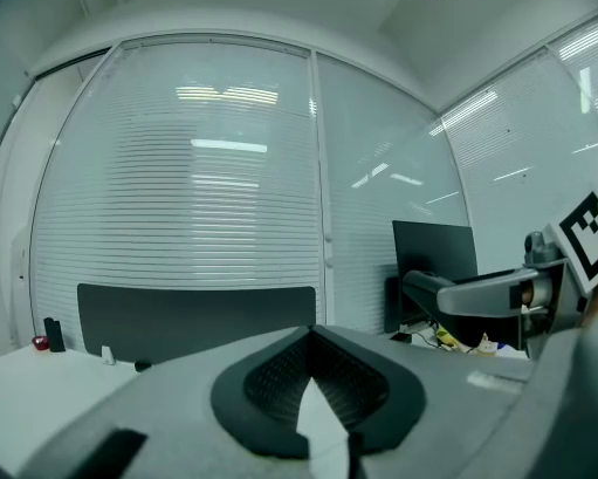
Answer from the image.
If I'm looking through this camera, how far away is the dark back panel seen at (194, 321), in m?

Depth: 0.44 meters.

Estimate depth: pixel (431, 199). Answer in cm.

It's about 89 centimeters away.

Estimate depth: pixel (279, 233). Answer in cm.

The camera is 59 centimeters from pixel (279, 233).

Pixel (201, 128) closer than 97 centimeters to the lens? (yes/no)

yes

